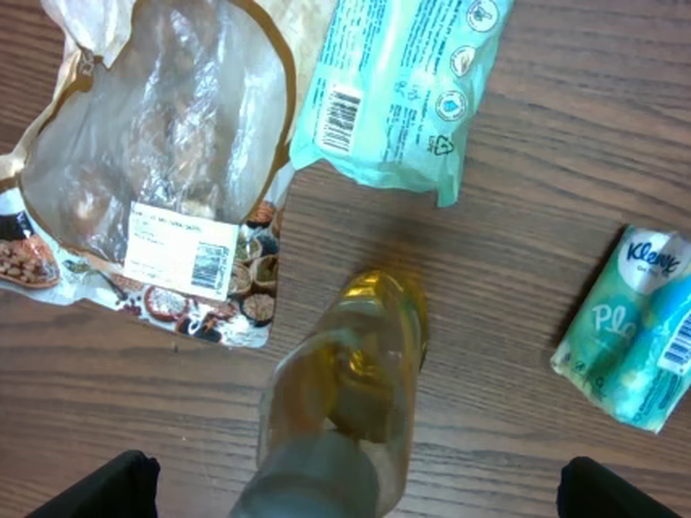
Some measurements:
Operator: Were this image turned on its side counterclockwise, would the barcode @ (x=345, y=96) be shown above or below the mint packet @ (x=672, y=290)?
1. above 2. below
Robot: 2
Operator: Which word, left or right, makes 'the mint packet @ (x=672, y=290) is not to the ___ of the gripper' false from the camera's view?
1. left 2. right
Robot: 2
